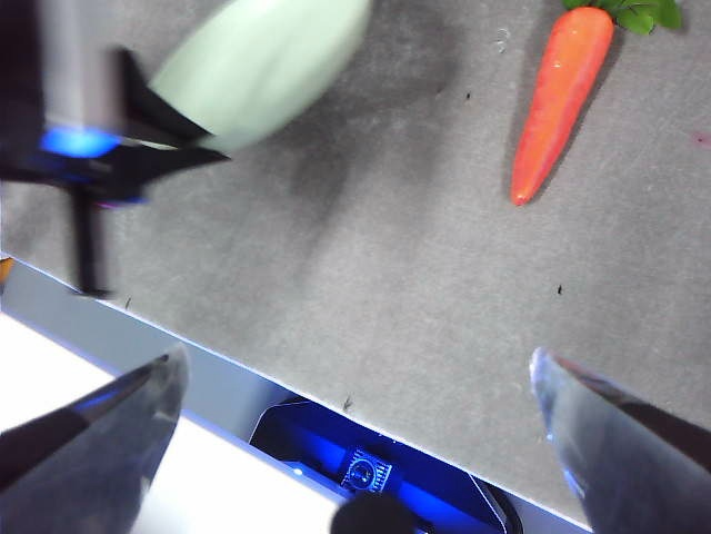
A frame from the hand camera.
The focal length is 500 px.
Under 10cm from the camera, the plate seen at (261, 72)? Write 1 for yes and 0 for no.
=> 0
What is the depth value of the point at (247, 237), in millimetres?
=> About 414mm
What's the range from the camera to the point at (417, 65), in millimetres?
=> About 411mm
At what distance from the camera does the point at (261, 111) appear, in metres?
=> About 0.315m
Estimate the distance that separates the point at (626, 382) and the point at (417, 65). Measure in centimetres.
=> About 28.2cm
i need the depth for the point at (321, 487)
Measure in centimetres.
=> About 35.0cm
